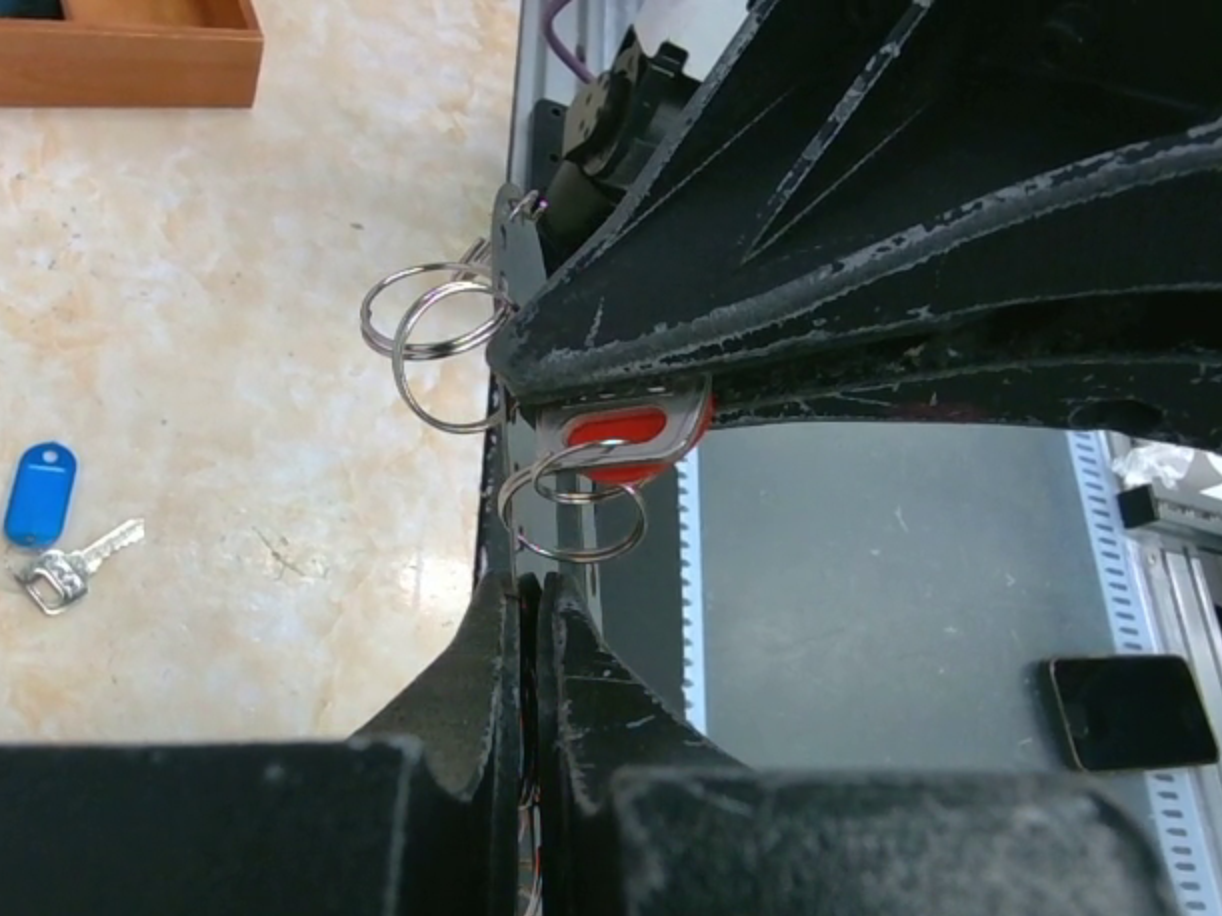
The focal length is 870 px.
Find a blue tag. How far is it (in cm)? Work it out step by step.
Position in the image: (41, 499)
Edges: (27, 547), (53, 444)
Span in the image = sqrt((53 - 27)**2 + (547 - 444)**2) = 106 px
Real span ~ 4.6 cm
Distance = focal length * real span / span in the image = 870 * 4.6 / 106 = 37.8 cm
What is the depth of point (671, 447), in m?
0.114
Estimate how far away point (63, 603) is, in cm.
35.3
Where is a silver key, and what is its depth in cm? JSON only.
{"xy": [63, 569], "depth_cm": 35.7}
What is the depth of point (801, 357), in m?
0.111
